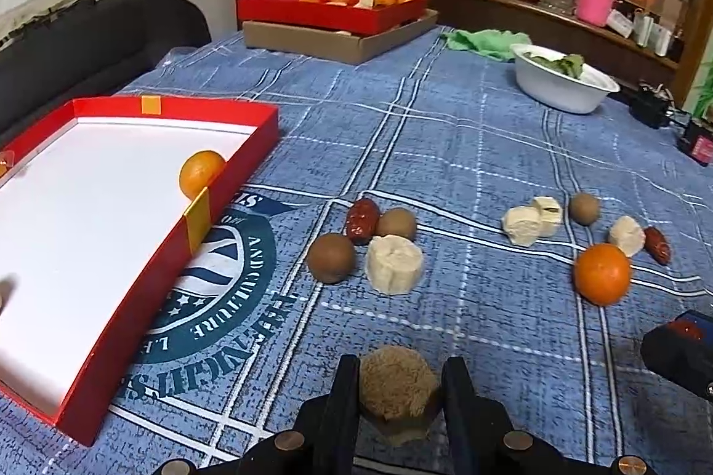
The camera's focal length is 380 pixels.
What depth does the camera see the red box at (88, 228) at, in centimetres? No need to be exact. Somewhere near 19 centimetres.
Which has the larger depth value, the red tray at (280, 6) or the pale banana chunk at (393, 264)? The red tray is deeper.
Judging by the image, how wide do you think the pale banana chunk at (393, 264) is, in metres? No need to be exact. Probably around 0.03 metres.
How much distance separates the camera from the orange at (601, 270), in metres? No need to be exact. Maybe 0.18 metres.
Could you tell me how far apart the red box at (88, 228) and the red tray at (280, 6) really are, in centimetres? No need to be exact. Just about 42 centimetres.
